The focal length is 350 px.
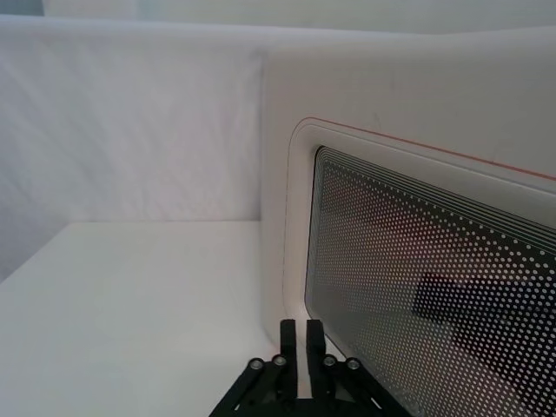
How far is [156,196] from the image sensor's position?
551 millimetres

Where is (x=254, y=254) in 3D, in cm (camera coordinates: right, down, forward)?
(-3.9, 6.5, 49.5)

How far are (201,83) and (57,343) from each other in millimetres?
363

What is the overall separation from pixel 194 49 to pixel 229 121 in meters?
0.107

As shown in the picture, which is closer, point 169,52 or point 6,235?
point 169,52

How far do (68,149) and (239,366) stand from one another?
0.403 metres

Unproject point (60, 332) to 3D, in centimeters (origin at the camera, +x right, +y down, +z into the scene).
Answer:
(-21.9, 12.3, 33.9)

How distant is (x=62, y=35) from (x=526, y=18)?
29.96 inches

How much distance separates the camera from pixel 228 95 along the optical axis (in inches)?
19.76

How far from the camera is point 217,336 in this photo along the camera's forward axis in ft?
1.151

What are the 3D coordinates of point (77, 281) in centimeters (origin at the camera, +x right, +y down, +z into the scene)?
(-24.2, 8.7, 40.7)

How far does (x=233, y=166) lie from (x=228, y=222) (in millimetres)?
94

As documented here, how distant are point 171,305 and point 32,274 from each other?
0.183 m

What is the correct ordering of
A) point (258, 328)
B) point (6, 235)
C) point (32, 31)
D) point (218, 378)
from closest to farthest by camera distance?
point (218, 378) → point (258, 328) → point (32, 31) → point (6, 235)

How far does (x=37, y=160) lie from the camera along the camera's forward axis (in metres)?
0.502

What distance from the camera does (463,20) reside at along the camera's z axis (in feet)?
1.979

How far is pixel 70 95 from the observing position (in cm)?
47.3

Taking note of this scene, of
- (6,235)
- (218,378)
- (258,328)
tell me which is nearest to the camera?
(218,378)

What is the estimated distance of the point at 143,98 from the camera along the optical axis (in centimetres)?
48.8

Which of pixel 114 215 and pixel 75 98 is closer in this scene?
pixel 75 98

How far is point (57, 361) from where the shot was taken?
309 mm

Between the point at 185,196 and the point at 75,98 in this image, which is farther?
the point at 185,196

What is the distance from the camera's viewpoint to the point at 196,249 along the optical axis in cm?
49.4
